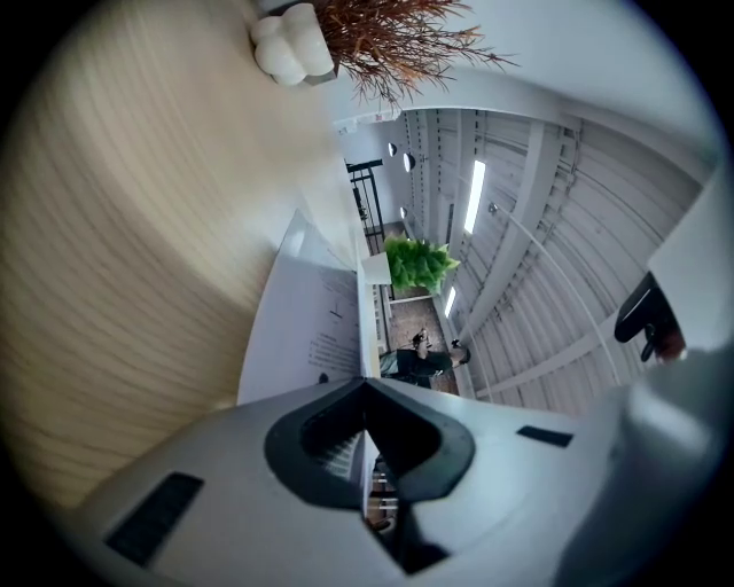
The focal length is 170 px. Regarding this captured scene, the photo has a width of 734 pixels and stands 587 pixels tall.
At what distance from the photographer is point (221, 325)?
79 millimetres

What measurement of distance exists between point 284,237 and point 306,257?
3.1cm

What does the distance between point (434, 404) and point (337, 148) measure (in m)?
0.761

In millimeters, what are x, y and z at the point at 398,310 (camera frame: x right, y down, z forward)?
(781, 408, 4194)

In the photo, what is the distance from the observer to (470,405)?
0.062 meters

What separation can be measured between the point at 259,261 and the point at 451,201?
437.0 centimetres

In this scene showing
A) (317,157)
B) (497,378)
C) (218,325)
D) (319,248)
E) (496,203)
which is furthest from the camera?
(497,378)

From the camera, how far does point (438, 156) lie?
11.217 feet

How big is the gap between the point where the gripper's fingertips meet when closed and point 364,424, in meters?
0.036

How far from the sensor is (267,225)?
0.133 m

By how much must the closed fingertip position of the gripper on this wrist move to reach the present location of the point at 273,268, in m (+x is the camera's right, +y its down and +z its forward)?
(-0.086, -0.074, 0.024)

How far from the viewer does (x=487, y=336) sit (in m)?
3.201

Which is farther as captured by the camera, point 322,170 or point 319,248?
point 322,170

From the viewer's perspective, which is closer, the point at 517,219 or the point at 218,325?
the point at 218,325

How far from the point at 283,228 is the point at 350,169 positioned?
13.952 ft

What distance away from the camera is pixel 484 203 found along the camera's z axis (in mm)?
2567

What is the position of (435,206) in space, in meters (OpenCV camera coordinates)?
(1.754, -2.222, 4.005)

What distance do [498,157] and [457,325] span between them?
353.0 cm

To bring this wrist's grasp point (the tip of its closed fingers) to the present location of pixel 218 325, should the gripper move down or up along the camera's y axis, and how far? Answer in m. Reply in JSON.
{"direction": "up", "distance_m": 0.036}

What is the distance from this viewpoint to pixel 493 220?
96.66 inches

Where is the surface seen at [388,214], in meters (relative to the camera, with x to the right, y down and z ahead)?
(0.578, -2.114, 4.402)

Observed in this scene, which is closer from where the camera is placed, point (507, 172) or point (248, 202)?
point (248, 202)

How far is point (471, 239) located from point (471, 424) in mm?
4012

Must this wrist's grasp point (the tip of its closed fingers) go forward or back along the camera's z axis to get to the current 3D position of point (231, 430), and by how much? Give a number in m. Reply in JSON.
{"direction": "back", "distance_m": 0.066}

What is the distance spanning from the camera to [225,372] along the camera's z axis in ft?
0.241

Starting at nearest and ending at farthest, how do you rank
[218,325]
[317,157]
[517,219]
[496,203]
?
[218,325] < [317,157] < [517,219] < [496,203]

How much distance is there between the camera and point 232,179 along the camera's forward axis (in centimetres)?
9.3
